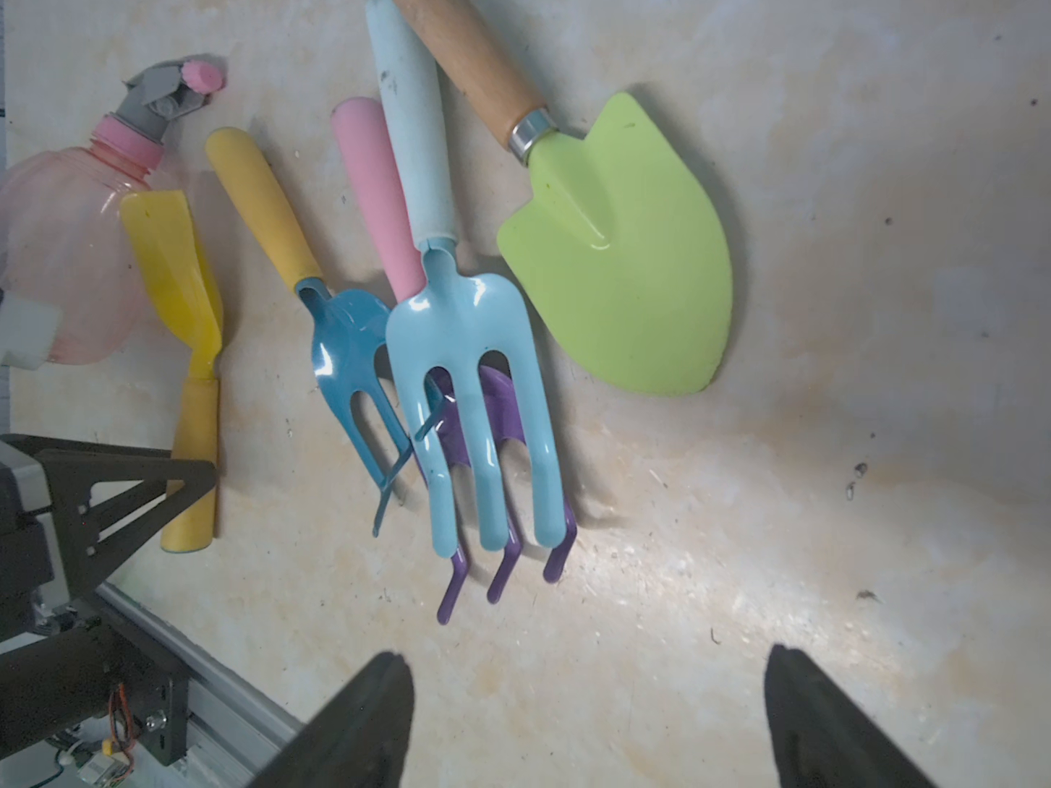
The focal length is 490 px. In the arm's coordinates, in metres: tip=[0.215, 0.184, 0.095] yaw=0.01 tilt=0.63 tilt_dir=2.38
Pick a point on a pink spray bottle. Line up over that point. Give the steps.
Pink spray bottle: at (40, 243)
Spot straight below the gripper: (704, 530)
Offset right in the image: about -0.352 m
Offset up in the image: about 0.114 m
Image right, in the arm's axes = (cos(yaw), sin(yaw)) = (cos(0.01), sin(0.01)) = (1.000, 0.010)
Image up, in the arm's axes = (-sin(yaw), cos(yaw)) = (-0.010, 1.000)
Move = offset right * image right + offset up * image up = -0.352 * (1.000, 0.010) + 0.114 * (-0.010, 1.000) = (-0.353, 0.110) m
New position = tip + move = (0.215, 0.184) + (-0.353, 0.110) = (-0.138, 0.294) m
Length of the move = sqrt((-0.353)^2 + 0.110^2) = 0.370 m
Lined up already (within 0.02 m)? 0.370 >= 0.02, so no
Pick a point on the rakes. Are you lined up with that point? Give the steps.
Rakes: at (467, 341)
Spot straight below the gripper: (704, 530)
Offset right in the image: about -0.090 m
Offset up in the image: about 0.062 m
Image right, in the arm's axes = (cos(yaw), sin(yaw)) = (cos(0.01), sin(0.01)) = (1.000, 0.010)
Image up, in the arm's axes = (-sin(yaw), cos(yaw)) = (-0.010, 1.000)
Move = offset right * image right + offset up * image up = -0.090 * (1.000, 0.010) + 0.062 * (-0.010, 1.000) = (-0.091, 0.061) m
New position = tip + move = (0.215, 0.184) + (-0.091, 0.061) = (0.124, 0.245) m
Length of the move = sqrt((-0.091)^2 + 0.061^2) = 0.110 m
Lined up (within 0.02 m)? 0.110 >= 0.02, so no
